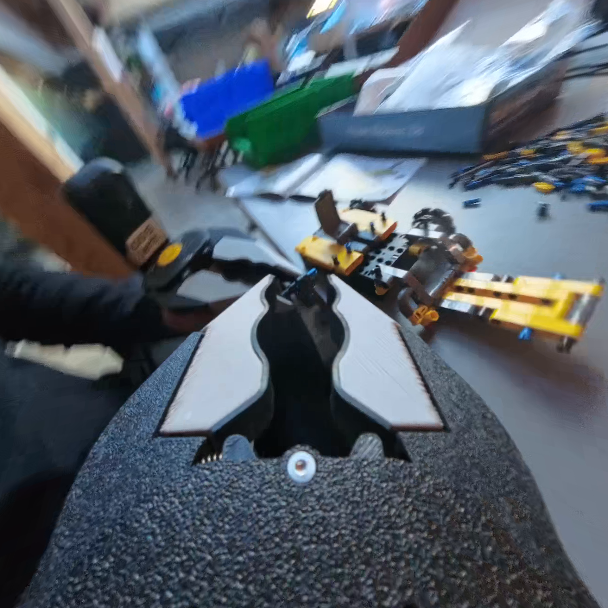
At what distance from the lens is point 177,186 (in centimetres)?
385.1

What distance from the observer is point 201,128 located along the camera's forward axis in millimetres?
783

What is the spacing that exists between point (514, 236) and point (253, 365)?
0.260m

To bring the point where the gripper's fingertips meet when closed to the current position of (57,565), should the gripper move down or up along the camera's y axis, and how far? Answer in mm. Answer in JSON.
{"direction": "down", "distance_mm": 57}

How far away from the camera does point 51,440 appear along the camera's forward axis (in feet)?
0.543

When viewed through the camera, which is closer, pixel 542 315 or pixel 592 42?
pixel 542 315

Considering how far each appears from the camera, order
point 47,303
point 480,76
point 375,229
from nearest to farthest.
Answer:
point 375,229
point 47,303
point 480,76

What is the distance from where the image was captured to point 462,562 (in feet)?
0.132

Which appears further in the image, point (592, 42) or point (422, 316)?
point (592, 42)

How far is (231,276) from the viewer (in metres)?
0.235

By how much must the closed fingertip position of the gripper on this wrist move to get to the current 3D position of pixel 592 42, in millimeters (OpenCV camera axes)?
(581, -512, 361)

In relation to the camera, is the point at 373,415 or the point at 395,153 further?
the point at 395,153

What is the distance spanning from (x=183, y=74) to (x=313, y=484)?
6295 mm

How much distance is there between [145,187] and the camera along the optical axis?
4.228m

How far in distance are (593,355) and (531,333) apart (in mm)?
40

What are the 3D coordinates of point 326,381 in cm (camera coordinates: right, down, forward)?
(1.7, 5.7, 18.8)

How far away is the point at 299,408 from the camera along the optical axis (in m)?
0.184

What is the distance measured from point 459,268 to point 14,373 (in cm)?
34.3

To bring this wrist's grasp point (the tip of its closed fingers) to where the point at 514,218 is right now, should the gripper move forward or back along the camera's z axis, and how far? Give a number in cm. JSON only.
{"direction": "forward", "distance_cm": 8.8}

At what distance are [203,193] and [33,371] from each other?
3.529 metres

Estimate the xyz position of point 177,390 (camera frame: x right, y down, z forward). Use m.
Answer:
(-0.036, 0.024, 0.072)

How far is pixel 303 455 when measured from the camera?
5.5cm

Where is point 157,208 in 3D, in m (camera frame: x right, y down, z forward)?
(-1.907, -1.239, 3.321)

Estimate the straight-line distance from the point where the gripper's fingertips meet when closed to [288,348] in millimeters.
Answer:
83

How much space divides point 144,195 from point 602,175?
4.912 m

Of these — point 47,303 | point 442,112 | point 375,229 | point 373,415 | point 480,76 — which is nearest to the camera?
point 373,415

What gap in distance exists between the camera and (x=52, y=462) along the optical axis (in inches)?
6.18
